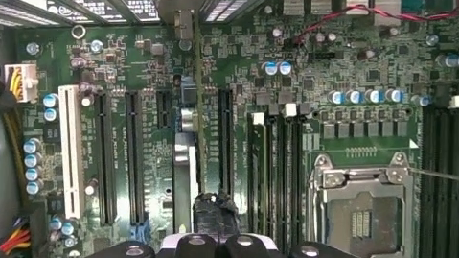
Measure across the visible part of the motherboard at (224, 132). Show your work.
Actual size ≈ 27.4 cm
Edge pixels: (24, 134), (422, 132)
Apparent size = √((422 - 24)² + (134 - 132)²) = 398 px
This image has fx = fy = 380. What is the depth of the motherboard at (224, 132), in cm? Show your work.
Distance = focal length × actual size / apparent size = 380 × 27.4 / 398 = 26.2 cm
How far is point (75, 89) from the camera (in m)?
0.241
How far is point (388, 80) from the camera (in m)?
0.260
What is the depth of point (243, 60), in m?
0.254
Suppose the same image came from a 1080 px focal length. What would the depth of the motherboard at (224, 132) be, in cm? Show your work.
Distance = focal length × actual size / apparent size = 1080 × 27.4 / 398 = 74.4 cm
